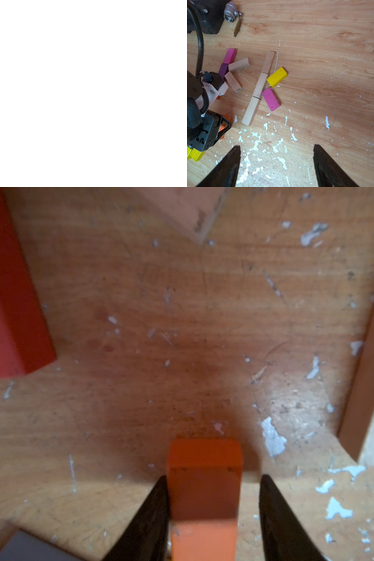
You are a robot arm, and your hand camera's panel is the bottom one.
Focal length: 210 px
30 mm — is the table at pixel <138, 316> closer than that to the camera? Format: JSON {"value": false}
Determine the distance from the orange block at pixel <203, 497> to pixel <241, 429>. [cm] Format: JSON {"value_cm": 2.9}
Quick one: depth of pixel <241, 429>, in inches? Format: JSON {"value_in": 3.5}
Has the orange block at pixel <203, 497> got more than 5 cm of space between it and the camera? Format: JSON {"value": true}
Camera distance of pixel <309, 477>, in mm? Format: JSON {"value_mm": 94}
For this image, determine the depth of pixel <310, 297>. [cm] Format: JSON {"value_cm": 6.8}
